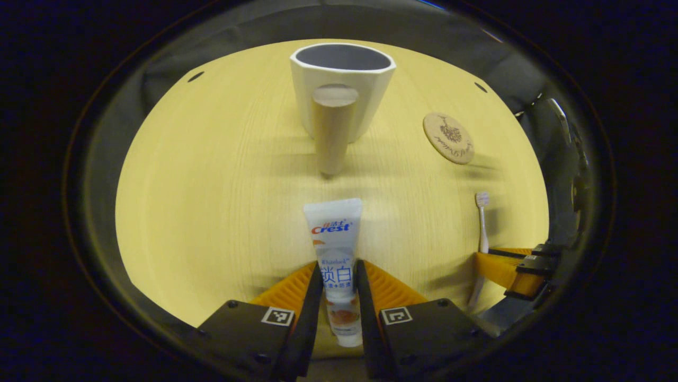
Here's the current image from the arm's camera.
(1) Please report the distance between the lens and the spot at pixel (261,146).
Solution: 166 mm from the camera.
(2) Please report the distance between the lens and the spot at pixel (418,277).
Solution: 148 mm from the camera.
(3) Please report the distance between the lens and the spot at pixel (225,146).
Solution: 163 mm from the camera.
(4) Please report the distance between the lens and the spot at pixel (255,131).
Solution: 170 mm from the camera.
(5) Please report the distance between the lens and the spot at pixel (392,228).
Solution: 158 mm from the camera.
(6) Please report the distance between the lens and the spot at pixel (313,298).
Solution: 93 mm from the camera.
